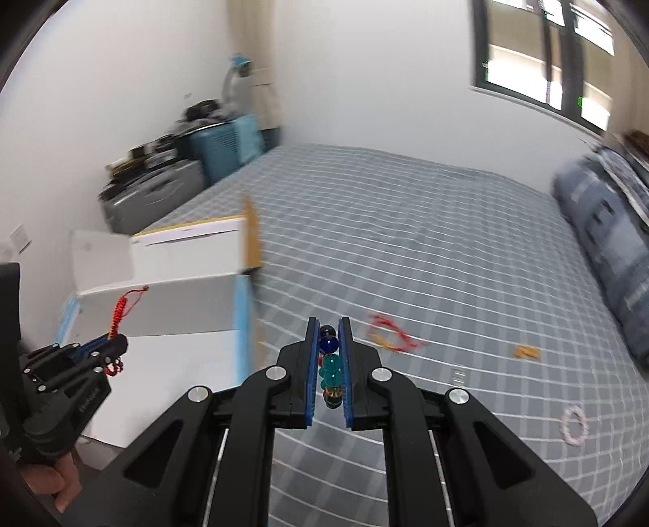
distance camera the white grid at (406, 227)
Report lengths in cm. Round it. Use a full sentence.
The white grid at (406, 227) is at a depth of 67 cm.

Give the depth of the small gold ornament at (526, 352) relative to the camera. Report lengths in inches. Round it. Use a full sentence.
The small gold ornament at (526, 352) sits 13 in from the camera.

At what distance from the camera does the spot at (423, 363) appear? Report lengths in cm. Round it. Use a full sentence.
Measured from the camera, the spot at (423, 363) is 34 cm away.

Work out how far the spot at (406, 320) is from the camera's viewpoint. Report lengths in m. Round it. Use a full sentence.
The range from the camera to the spot at (406, 320) is 0.41 m.

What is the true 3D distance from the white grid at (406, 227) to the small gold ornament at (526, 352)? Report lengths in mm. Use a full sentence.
The estimated distance from the small gold ornament at (526, 352) to the white grid at (406, 227) is 452 mm.

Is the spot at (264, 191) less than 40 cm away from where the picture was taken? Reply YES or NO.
NO

